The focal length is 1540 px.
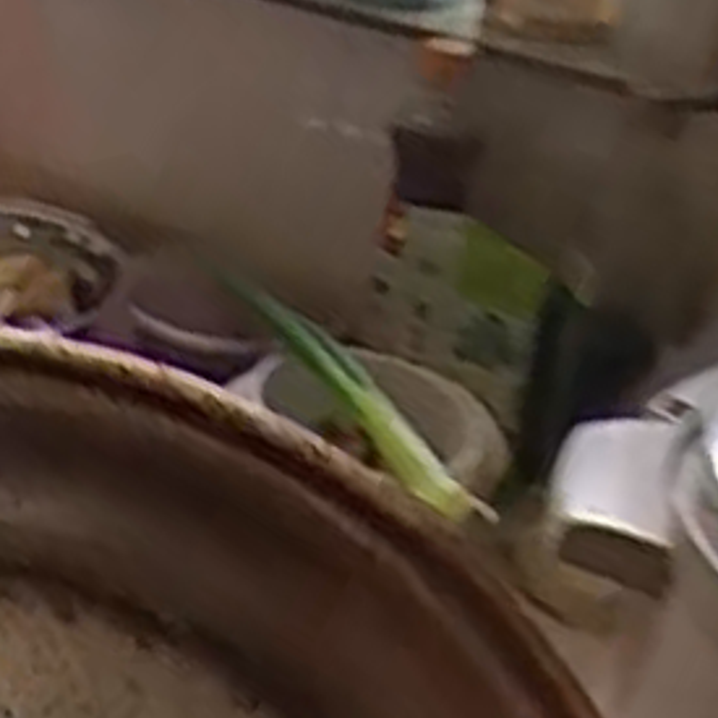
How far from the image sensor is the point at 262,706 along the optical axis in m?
0.397

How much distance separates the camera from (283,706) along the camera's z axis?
15.62 inches

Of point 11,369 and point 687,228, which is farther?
point 687,228

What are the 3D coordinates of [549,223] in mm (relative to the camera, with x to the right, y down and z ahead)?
(96, -69, 797)

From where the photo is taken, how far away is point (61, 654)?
0.394 m

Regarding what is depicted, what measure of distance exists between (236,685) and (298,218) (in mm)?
895

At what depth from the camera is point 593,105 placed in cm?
78.1

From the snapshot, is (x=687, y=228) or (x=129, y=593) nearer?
(x=129, y=593)

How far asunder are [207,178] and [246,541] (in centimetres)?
96.7

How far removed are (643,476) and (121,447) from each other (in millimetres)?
200

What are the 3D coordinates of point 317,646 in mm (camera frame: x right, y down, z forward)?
(-11, 73, 393)

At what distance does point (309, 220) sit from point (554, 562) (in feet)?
2.619

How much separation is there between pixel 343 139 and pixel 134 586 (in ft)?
2.581

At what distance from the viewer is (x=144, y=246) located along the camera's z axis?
0.970m

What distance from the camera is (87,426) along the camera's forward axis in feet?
1.307

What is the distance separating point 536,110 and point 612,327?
0.118 meters

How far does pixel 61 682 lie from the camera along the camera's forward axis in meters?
0.388

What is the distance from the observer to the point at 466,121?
83.7 cm

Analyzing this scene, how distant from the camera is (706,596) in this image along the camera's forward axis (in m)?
0.443

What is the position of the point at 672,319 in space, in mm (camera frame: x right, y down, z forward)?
(147, -18, 748)
